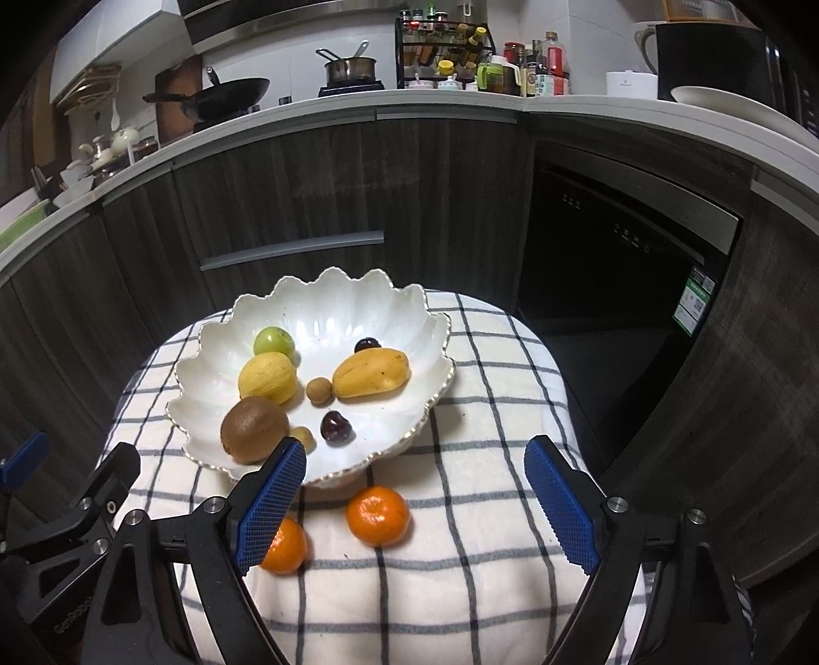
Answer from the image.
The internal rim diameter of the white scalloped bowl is 26.8 cm.
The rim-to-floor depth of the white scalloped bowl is 6.1 cm.
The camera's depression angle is 38 degrees.
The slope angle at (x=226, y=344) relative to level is 56 degrees.
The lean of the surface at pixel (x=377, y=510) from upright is 87 degrees.
